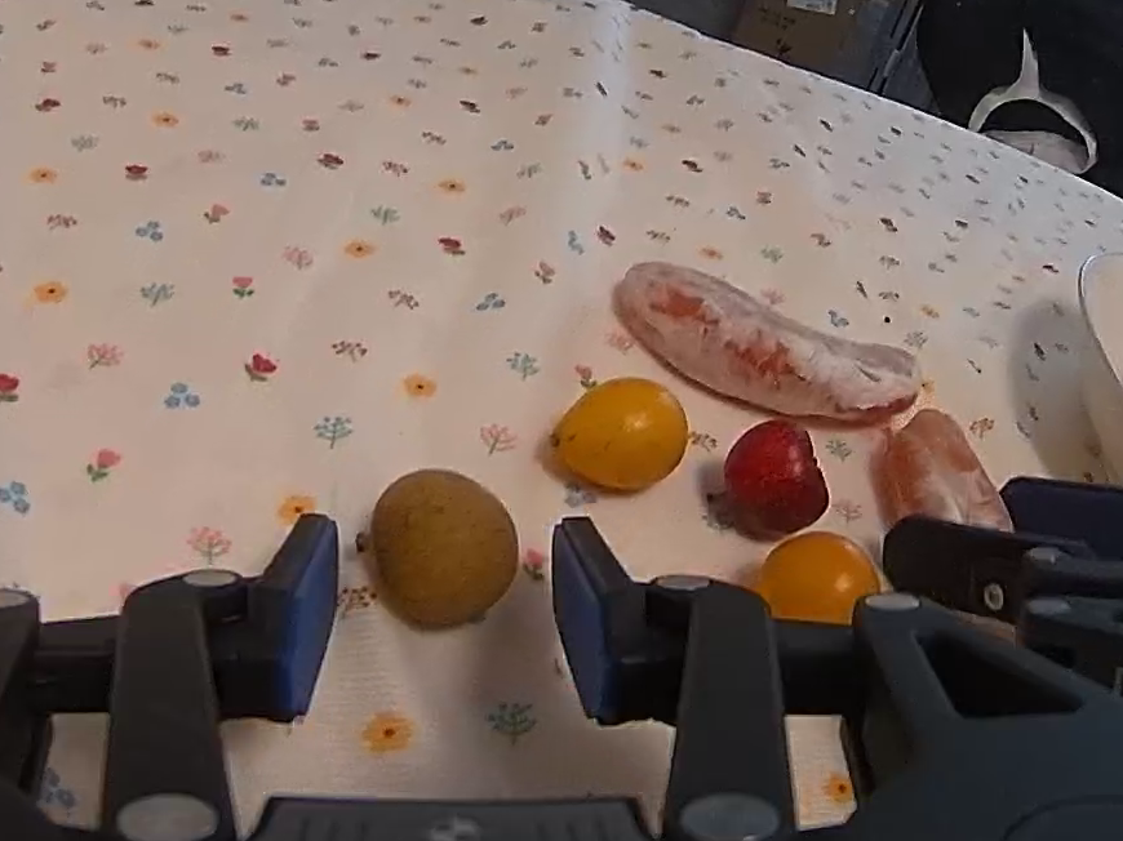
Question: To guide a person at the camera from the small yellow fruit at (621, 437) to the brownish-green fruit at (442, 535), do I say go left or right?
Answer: left

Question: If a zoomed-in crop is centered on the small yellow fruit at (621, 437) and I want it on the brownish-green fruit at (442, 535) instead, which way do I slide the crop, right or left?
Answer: left

